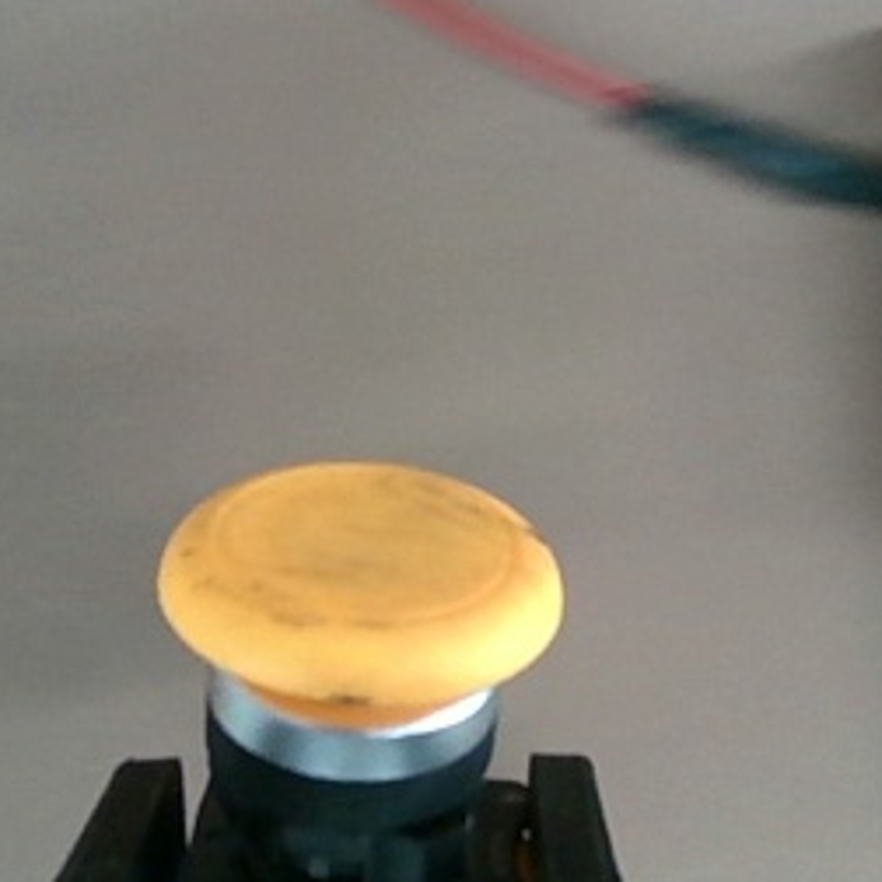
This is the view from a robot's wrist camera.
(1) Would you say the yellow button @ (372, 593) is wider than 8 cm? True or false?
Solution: False
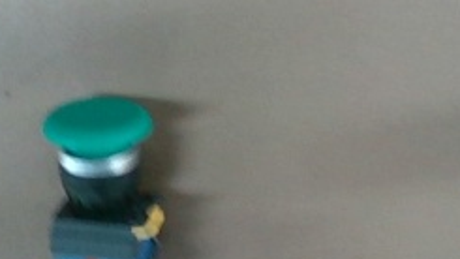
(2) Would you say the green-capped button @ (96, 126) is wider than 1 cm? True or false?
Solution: True
